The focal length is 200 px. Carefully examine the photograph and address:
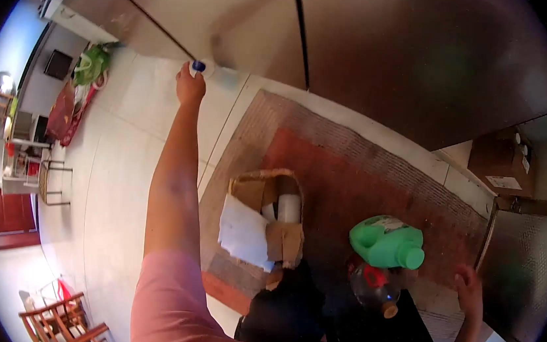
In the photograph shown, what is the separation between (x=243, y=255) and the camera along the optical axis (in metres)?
0.456

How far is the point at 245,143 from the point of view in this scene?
660mm

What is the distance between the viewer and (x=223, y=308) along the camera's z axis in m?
0.630

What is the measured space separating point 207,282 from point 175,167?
0.572 metres

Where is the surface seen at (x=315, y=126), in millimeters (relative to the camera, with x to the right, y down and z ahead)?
(133, -142, 616)

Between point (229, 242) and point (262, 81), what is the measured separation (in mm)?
535

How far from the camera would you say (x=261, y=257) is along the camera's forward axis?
1.560 ft

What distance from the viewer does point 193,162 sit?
360 mm

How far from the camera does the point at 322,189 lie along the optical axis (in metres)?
0.600

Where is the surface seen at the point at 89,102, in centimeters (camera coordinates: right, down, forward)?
(-126.5, -48.6, 89.2)

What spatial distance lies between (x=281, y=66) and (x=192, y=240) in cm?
62.1

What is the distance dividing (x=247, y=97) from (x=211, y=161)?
0.853 feet

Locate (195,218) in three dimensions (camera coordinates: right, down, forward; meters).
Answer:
(-0.118, 0.071, 0.282)

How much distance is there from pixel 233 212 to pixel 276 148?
0.848ft

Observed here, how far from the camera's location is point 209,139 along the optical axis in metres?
0.685

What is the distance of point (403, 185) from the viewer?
56.5cm

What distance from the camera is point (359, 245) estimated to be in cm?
45.1
